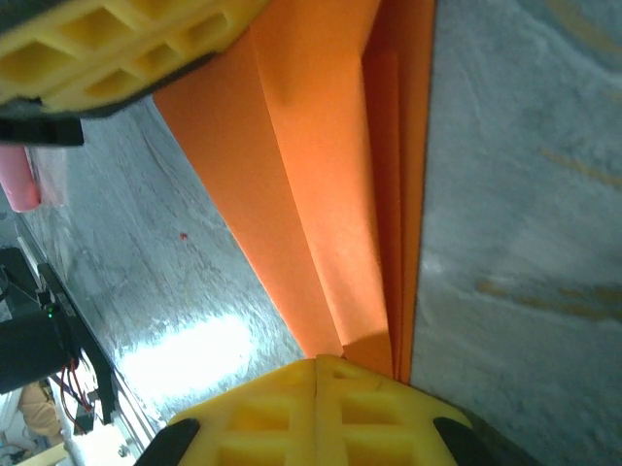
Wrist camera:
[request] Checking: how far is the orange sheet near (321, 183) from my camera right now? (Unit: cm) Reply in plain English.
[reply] The orange sheet near (321, 183) sits 7.7 centimeters from the camera.
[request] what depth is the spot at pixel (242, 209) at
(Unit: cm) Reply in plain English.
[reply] In this image, the depth of the spot at pixel (242, 209) is roughly 10.4 centimeters.
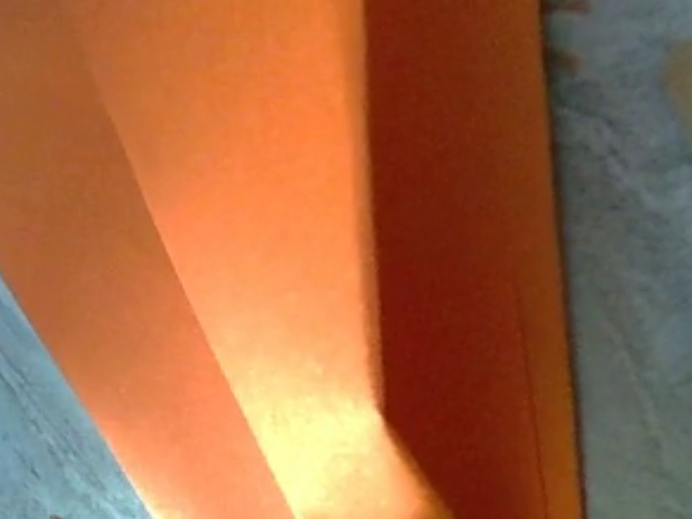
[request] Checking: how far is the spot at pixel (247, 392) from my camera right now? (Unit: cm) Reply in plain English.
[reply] The spot at pixel (247, 392) sits 9.4 centimeters from the camera.
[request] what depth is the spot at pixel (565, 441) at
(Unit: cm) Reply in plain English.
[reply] In this image, the depth of the spot at pixel (565, 441) is roughly 6.6 centimeters.
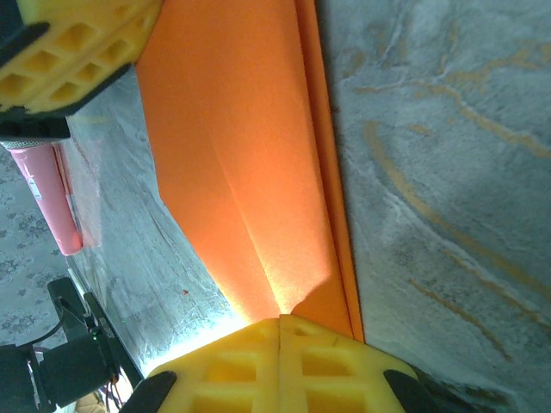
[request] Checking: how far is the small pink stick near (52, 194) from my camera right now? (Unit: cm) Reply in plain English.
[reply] The small pink stick near (52, 194) sits 35.6 centimeters from the camera.
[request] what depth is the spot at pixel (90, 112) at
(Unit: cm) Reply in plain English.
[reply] In this image, the depth of the spot at pixel (90, 112) is roughly 21.2 centimeters.
